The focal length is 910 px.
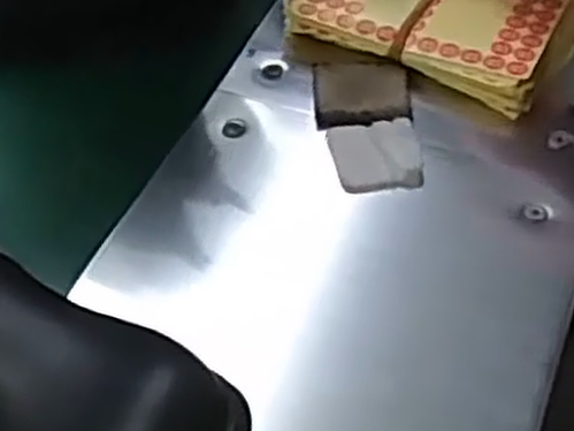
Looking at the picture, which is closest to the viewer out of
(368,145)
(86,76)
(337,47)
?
(368,145)

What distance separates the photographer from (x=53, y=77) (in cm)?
72.8

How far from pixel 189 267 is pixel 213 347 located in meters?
0.078

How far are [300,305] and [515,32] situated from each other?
396 mm

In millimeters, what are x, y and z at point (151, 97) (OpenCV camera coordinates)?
(-113, -98, 743)

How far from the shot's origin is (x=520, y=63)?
22.88 inches

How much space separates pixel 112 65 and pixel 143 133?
0.076 meters

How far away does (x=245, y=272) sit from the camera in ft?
2.934

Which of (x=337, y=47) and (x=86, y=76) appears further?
(x=86, y=76)

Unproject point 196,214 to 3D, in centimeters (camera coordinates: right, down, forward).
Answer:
(-8.7, -0.1, 86.2)

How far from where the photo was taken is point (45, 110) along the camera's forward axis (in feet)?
2.474

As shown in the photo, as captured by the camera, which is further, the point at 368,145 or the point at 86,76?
the point at 86,76

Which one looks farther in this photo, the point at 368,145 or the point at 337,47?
the point at 337,47

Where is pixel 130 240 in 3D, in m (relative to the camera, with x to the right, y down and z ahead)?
(-0.145, 0.023, 0.836)

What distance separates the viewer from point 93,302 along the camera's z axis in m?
0.827

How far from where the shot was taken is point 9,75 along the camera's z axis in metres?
0.722

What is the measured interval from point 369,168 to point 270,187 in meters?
0.344

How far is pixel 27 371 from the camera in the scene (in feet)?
1.063

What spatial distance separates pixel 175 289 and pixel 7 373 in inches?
21.53

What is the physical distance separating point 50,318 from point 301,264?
0.581 m

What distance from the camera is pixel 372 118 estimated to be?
1.891 feet

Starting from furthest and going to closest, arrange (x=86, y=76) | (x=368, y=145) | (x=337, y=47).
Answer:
(x=86, y=76) > (x=337, y=47) > (x=368, y=145)

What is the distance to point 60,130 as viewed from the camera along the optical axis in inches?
30.35
